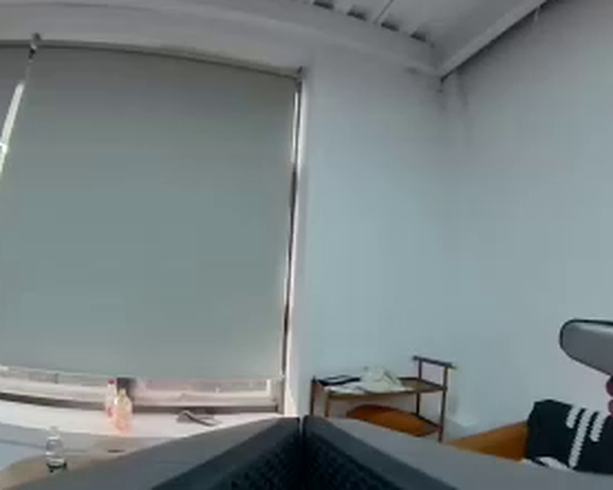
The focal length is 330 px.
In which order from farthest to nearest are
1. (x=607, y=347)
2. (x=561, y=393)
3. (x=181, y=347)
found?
(x=181, y=347) > (x=561, y=393) > (x=607, y=347)

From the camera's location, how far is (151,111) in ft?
6.358

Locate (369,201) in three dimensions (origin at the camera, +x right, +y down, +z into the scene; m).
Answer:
(0.401, -0.276, 2.107)

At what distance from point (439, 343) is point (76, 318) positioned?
2322 millimetres

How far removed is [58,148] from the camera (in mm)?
1730

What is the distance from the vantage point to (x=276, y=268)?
2.096m

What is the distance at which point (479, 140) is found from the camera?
215.1cm

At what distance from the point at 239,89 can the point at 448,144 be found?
5.215ft

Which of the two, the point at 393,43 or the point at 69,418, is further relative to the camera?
the point at 393,43

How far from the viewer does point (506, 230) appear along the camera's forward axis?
6.224ft

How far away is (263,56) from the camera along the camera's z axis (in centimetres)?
212.0

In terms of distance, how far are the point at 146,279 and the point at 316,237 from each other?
40.52 inches

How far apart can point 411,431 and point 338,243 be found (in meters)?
1.147

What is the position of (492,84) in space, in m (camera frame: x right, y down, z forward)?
(1.302, -1.129, 2.057)

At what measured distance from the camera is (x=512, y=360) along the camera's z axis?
5.641 ft

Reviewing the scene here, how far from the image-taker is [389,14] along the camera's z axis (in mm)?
2103

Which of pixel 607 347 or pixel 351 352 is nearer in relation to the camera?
pixel 607 347

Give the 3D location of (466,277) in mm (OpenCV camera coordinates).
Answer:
(1086, 213, 2141)

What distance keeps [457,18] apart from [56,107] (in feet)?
9.147

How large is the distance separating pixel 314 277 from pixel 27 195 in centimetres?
179.8

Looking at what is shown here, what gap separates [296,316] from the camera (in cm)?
195.8

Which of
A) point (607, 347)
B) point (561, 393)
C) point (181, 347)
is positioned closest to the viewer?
point (607, 347)
